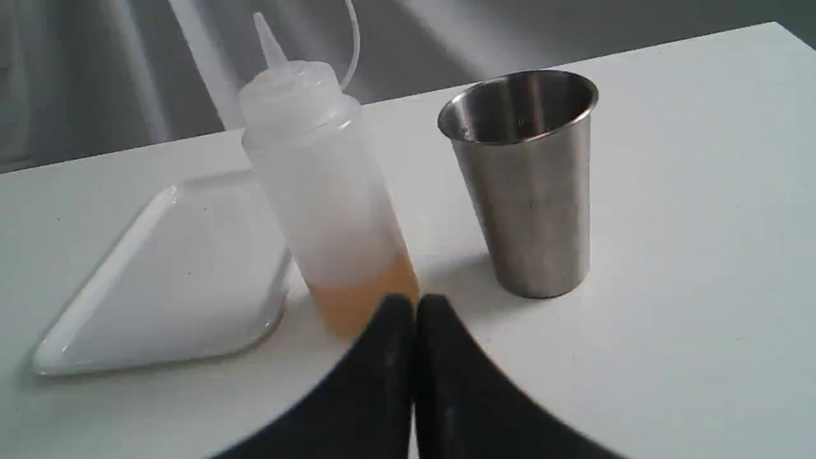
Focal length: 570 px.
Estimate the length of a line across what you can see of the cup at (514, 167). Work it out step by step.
Actual size ≈ 14.2 cm
Edge pixels: (507, 290), (520, 72)
Size in the image = √((520 − 507)² + (290 − 72)²) = 218 px
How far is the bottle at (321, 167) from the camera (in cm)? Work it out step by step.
Actual size ≈ 6.6 cm
Edge pixels: (265, 193), (370, 146)
Size in the image = √((370 − 265)² + (193 − 146)²) = 115 px
Distance from the camera = focal length × actual size / size in the image = 570 × 6.6 / 115 = 32.7 cm
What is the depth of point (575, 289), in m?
0.375
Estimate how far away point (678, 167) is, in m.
0.462
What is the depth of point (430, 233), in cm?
46.5
